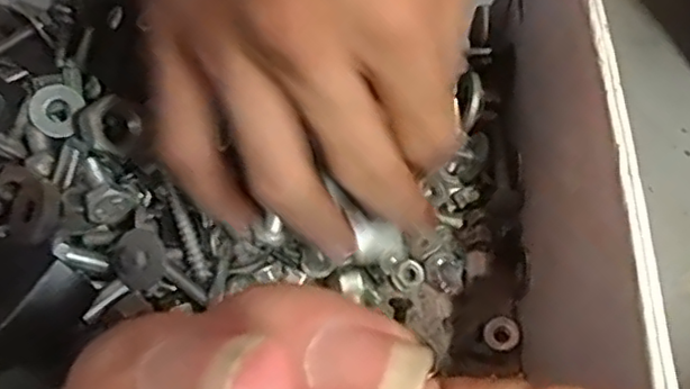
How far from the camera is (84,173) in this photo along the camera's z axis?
0.251 m

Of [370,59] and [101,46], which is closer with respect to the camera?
[370,59]

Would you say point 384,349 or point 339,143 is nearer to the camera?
point 384,349

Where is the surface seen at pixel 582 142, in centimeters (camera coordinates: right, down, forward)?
(8.3, -1.8, 24.1)

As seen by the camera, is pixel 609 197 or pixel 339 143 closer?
pixel 339 143

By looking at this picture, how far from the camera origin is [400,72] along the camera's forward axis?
7.10 inches

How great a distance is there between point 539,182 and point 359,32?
0.366 ft

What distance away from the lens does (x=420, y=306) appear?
0.256 metres

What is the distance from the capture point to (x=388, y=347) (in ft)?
0.250

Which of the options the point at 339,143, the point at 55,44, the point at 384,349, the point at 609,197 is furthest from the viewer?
the point at 55,44

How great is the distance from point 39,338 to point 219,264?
0.059m

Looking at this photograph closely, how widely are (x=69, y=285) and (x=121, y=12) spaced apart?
0.105m

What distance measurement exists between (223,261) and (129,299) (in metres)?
0.033

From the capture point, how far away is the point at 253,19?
0.167 meters

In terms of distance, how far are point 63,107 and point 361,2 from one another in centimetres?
14.6

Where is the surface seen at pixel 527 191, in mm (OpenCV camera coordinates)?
(67, -1, 256)

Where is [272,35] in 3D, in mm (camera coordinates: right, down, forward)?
(-17, -37, 168)

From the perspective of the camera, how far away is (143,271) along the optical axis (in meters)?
0.231

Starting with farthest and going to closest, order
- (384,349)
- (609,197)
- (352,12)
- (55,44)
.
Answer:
(55,44)
(609,197)
(352,12)
(384,349)

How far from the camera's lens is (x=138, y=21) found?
0.269 m

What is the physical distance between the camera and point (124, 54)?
10.74 inches

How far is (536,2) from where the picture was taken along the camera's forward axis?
0.841 feet

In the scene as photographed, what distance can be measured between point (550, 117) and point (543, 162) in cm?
1.7
